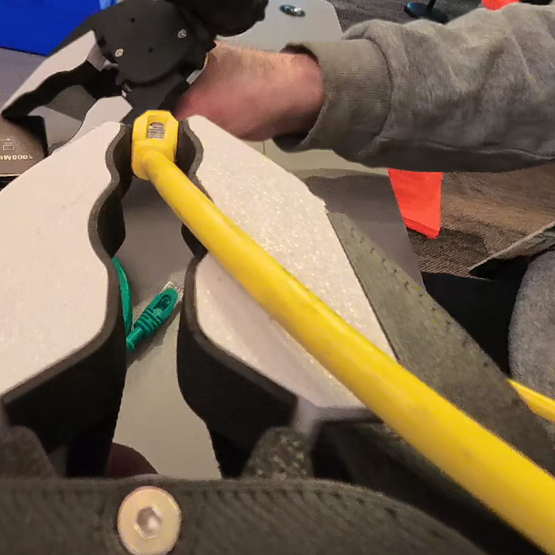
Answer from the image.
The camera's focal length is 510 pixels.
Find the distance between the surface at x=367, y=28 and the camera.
33.7 cm
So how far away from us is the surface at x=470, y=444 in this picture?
6.4 cm
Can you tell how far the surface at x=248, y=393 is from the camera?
7.1 cm
